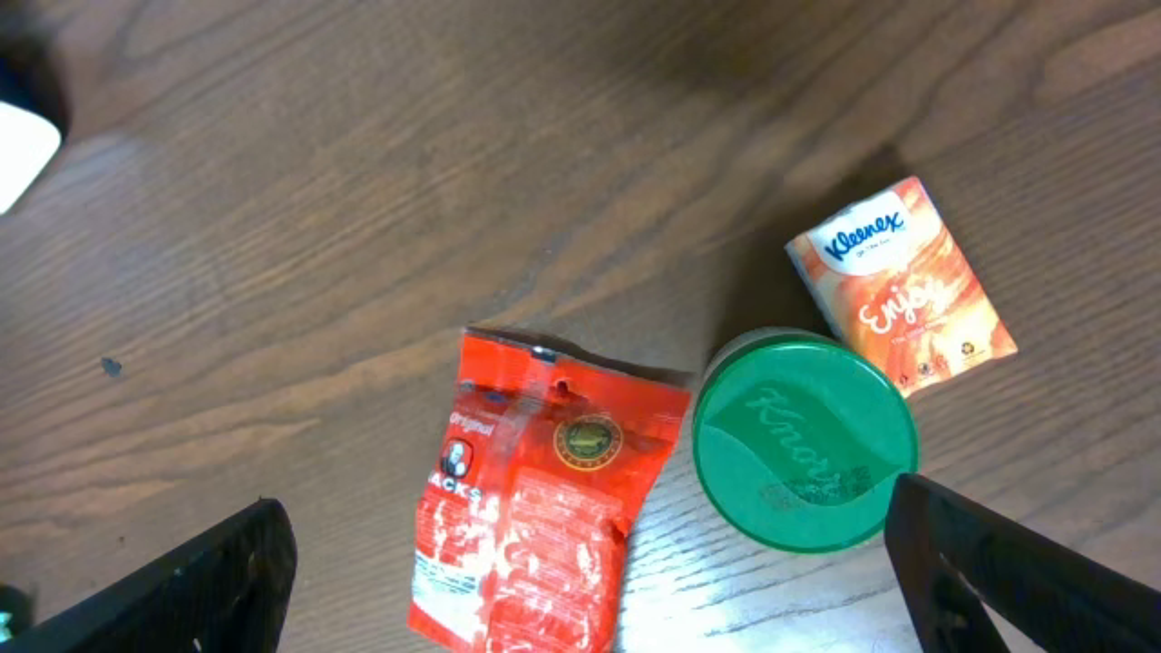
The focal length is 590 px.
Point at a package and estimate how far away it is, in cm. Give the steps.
Location: (563, 427)
Endpoints: (428, 478), (626, 537)
Size in the image = √((626 − 428)² + (537 − 478)²) = 207 px
Real size ≈ 9.2 cm
Distance from the camera = focal length × real size / size in the image = 590 × 9.2 / 207 = 26.2 cm
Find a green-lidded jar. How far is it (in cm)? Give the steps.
Location: (804, 425)
Endpoints: (744, 530), (852, 354)
Size in the image = √((852 − 744)² + (530 − 354)²) = 206 px
Real size ≈ 6.3 cm
Distance from the camera = focal length × real size / size in the image = 590 × 6.3 / 206 = 18.0 cm
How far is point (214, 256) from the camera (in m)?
0.330
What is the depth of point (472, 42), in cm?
28.8
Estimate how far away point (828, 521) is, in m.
0.176
